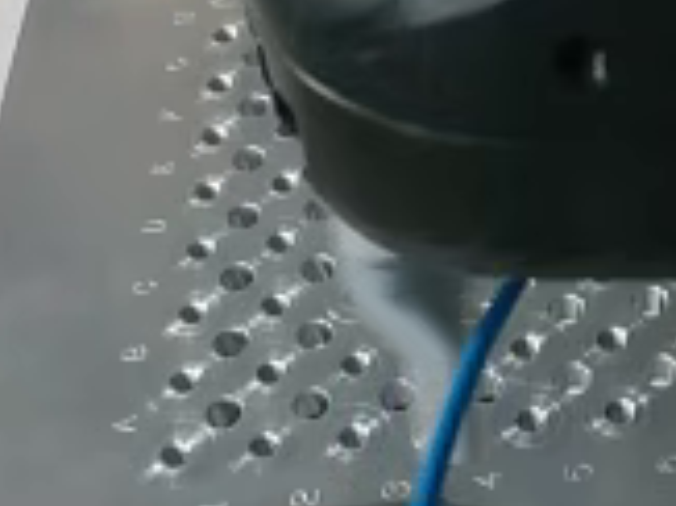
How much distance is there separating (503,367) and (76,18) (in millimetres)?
184

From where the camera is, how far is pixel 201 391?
301 mm

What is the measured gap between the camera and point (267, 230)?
329mm

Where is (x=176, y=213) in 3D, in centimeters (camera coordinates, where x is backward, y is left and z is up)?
(-33.9, 4.1, 1.0)

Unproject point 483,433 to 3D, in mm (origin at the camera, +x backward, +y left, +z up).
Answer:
(-277, -32, -40)

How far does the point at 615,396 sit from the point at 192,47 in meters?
0.171

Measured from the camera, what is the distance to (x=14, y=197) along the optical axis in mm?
354

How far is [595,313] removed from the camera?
291 mm

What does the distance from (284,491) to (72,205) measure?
0.110 m

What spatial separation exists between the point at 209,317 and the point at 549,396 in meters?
0.086

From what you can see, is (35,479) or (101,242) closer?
(35,479)

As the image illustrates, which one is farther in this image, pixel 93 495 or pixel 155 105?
pixel 155 105

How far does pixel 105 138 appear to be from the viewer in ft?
1.189

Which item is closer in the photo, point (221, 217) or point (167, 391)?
point (167, 391)

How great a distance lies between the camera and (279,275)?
318 mm

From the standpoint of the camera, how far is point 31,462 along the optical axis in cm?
29.8

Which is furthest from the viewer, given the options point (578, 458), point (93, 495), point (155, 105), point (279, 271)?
point (155, 105)

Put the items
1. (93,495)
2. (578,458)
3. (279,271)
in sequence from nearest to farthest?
(578,458) → (93,495) → (279,271)

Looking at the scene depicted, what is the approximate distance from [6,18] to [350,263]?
1.330 metres

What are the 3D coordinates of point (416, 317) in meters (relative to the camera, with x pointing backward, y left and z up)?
(-0.300, -0.018, -0.015)

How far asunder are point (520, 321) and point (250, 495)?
0.073 m

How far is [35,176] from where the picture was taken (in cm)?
35.8

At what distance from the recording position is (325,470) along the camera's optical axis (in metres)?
0.279
